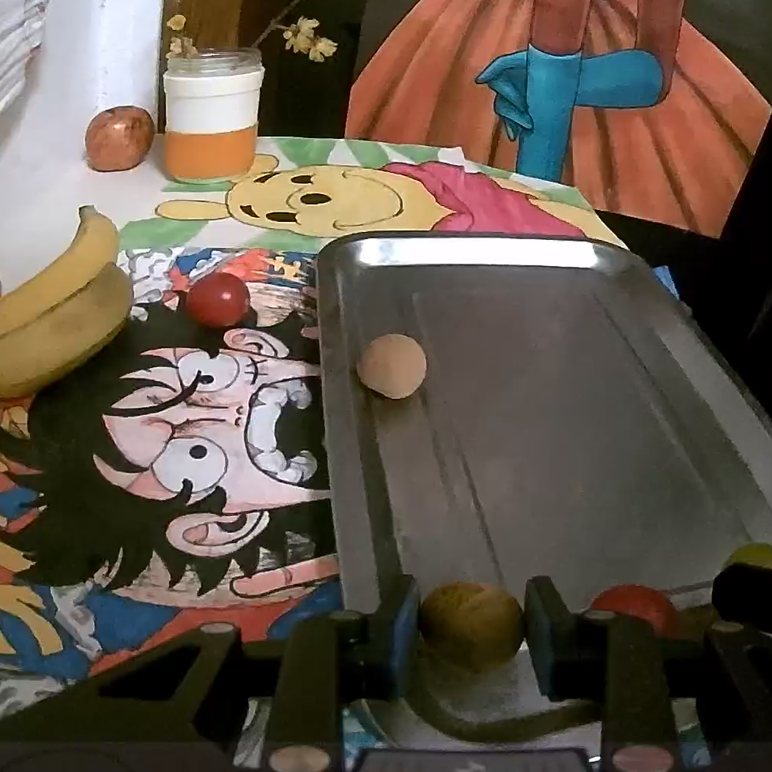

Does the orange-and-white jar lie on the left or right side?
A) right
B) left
B)
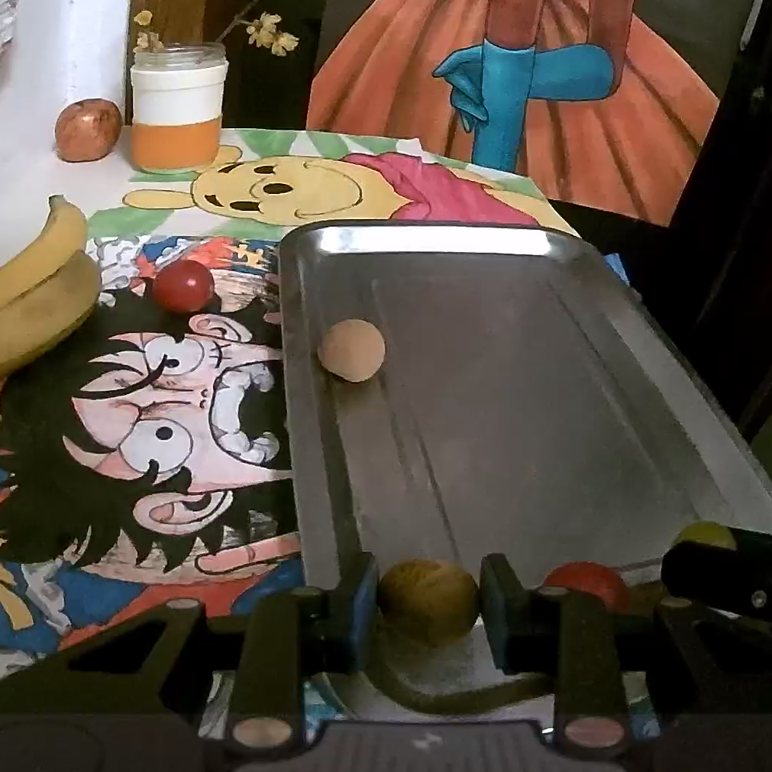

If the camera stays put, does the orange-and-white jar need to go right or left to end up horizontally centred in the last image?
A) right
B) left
A)
